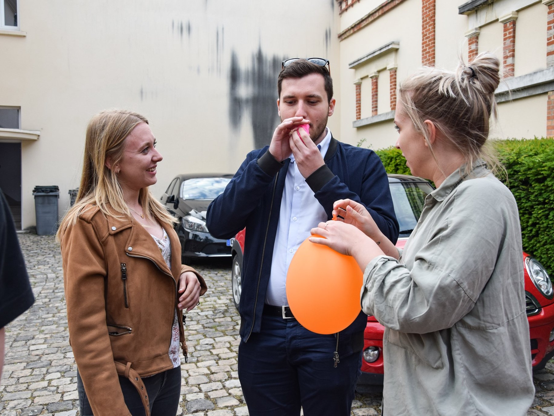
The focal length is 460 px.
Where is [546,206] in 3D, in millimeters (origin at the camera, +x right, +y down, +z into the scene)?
(3094, -17, 5333)

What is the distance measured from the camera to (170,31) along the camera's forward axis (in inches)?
606

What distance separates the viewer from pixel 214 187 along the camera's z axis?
9.86 meters

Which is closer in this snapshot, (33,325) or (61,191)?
(33,325)

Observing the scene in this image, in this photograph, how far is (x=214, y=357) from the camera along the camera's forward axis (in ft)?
15.7

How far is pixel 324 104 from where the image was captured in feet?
7.03

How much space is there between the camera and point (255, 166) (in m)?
2.02

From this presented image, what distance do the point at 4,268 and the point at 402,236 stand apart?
394cm

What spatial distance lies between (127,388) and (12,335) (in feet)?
14.7

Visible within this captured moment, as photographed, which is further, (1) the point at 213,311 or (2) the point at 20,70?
(2) the point at 20,70

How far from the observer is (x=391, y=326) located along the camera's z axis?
1.39m

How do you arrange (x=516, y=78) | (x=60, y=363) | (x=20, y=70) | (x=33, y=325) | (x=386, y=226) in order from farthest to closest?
(x=20, y=70) > (x=516, y=78) > (x=33, y=325) > (x=60, y=363) > (x=386, y=226)

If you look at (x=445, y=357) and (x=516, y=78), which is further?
(x=516, y=78)

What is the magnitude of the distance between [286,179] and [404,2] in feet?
39.1

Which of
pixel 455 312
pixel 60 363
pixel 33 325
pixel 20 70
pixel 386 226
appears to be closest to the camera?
pixel 455 312

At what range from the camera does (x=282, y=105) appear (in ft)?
7.17

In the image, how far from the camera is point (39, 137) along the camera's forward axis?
14220mm

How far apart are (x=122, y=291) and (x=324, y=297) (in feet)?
2.69

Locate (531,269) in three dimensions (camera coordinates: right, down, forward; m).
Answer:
(2.22, 0.53, 4.04)

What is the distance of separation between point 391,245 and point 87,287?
1216 millimetres

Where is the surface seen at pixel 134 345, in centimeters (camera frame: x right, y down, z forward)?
(-58, 56, 188)

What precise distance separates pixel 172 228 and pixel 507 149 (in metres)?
5.06

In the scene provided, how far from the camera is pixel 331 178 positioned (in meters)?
1.91
